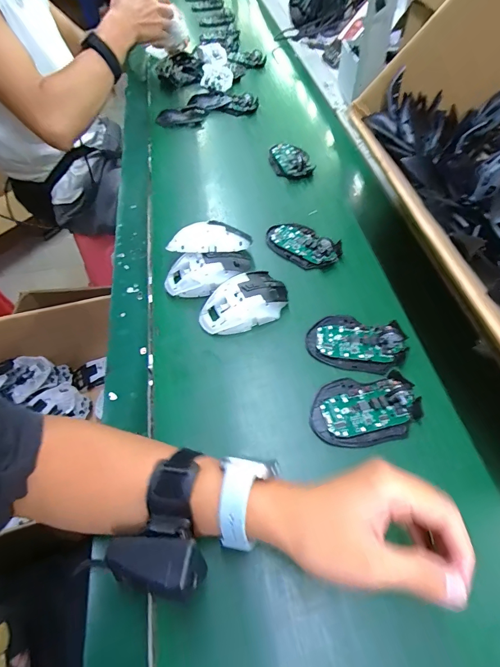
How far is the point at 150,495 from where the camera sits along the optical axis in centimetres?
27.8

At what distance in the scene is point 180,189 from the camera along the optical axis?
632mm

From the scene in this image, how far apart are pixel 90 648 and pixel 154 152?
724 mm

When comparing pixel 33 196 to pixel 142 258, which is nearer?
pixel 142 258

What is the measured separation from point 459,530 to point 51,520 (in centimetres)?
31.0

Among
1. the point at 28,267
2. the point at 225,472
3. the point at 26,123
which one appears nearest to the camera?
the point at 225,472

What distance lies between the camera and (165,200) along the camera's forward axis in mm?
614

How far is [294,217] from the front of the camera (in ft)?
1.847

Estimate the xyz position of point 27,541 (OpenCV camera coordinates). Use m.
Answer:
(-0.299, 0.281, 0.506)

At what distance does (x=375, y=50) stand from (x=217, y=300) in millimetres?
569

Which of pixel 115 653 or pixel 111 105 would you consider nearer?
pixel 115 653

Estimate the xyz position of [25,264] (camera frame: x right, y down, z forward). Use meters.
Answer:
(-0.973, -0.301, 1.600)

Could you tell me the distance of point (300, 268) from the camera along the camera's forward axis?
50.4 centimetres

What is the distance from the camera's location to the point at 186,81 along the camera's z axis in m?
0.842

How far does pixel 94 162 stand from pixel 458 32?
2.618 ft

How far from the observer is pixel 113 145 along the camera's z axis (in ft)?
3.173

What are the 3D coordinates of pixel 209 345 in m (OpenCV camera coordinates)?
(-0.047, 0.015, 0.436)

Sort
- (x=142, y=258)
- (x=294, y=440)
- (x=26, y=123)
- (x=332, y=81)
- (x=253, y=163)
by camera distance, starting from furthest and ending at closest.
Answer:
(x=332, y=81) > (x=26, y=123) > (x=253, y=163) > (x=142, y=258) > (x=294, y=440)

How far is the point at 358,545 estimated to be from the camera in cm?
22.4

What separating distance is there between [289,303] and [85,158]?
72.4 centimetres

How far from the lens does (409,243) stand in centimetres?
61.1

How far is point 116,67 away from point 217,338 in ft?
1.774
